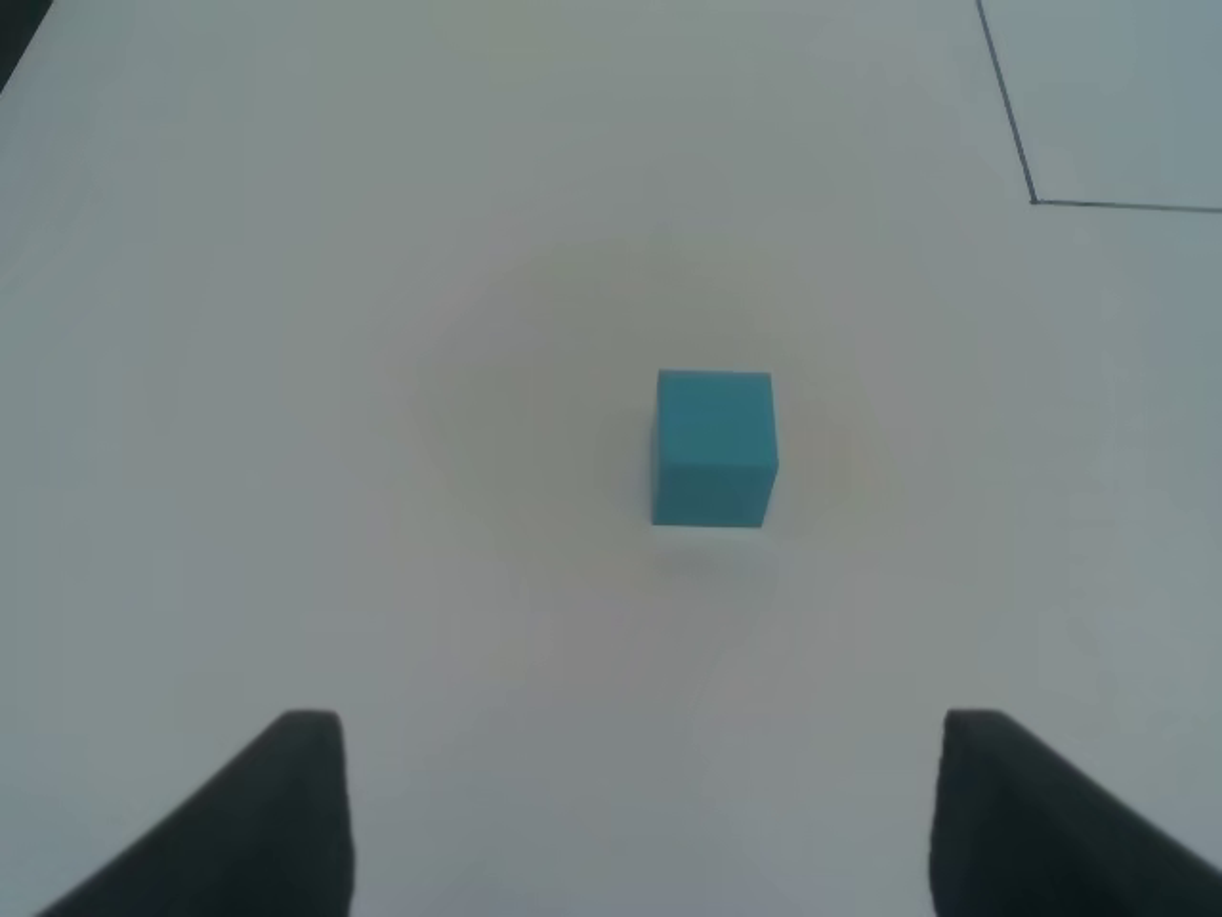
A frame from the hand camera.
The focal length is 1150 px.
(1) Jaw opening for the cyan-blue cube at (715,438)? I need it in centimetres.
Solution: about 4.0 centimetres
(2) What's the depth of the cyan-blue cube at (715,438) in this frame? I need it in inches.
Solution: about 15.0 inches
